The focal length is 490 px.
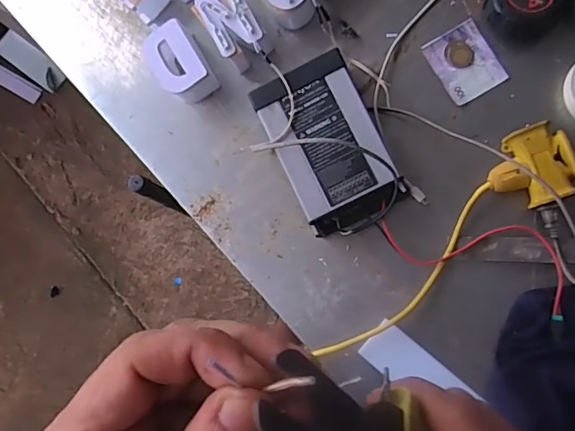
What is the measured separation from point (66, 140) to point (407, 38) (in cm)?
128.7

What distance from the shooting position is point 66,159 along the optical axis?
1.567 m

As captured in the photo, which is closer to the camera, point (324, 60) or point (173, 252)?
point (324, 60)

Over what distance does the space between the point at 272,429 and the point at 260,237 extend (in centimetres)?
44.5

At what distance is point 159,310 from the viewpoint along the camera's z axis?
4.695 feet

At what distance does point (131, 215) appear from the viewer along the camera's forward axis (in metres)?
1.453

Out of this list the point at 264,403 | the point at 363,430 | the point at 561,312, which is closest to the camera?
the point at 264,403

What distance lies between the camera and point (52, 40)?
663mm

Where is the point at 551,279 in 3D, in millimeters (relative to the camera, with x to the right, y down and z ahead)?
(280, 68, 497)

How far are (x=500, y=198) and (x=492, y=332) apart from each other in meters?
0.147

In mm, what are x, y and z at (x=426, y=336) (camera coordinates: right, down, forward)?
(152, 132, 519)

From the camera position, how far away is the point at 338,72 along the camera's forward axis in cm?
53.1

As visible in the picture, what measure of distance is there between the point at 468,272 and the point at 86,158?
1346 mm

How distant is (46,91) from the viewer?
1544 millimetres

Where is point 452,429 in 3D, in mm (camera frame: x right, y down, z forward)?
(63, 82, 182)

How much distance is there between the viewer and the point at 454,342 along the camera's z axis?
516 millimetres

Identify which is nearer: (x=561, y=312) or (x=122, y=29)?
(x=561, y=312)

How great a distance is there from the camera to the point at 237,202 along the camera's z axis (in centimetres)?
59.0

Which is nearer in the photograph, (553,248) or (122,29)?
(553,248)

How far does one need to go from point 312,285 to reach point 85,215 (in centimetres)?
121.7

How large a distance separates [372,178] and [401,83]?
13.3cm

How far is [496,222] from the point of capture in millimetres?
522

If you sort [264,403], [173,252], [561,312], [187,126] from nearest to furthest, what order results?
[264,403]
[561,312]
[187,126]
[173,252]
